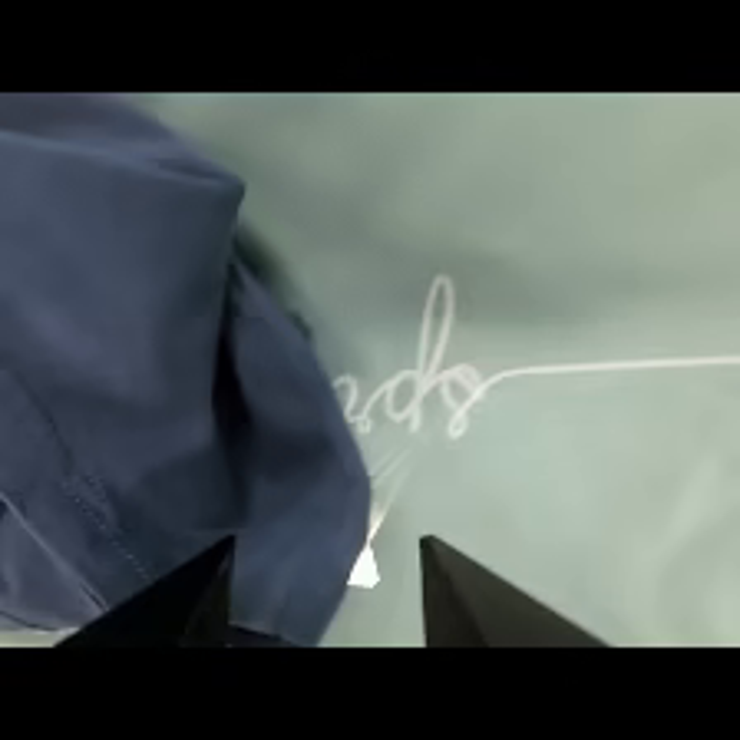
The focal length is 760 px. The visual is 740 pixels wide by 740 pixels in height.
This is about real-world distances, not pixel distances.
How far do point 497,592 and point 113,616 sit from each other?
7.6cm

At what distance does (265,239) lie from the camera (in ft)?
0.74

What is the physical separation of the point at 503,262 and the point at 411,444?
0.06 metres

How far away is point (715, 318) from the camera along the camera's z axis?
17.8 centimetres

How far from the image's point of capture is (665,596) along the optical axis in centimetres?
21.2

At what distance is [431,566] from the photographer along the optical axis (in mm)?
181

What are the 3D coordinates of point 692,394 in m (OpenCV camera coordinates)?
(0.091, -0.004, 0.187)

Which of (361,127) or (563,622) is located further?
(361,127)

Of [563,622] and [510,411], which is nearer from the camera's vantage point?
[563,622]

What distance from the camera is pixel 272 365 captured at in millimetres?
225

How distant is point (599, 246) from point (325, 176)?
0.248 feet

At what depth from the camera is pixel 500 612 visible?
5.72 inches

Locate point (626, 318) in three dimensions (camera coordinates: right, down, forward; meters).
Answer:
(0.075, -0.023, 0.187)

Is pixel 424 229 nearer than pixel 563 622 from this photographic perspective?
No

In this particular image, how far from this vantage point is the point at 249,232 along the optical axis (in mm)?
227

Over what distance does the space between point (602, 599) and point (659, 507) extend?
36mm

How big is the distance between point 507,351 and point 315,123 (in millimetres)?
81

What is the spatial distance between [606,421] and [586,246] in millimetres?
47

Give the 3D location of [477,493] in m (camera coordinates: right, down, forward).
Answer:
(0.047, 0.025, 0.228)

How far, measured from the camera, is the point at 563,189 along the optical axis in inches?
7.20

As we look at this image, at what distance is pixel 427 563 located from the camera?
18.5 centimetres
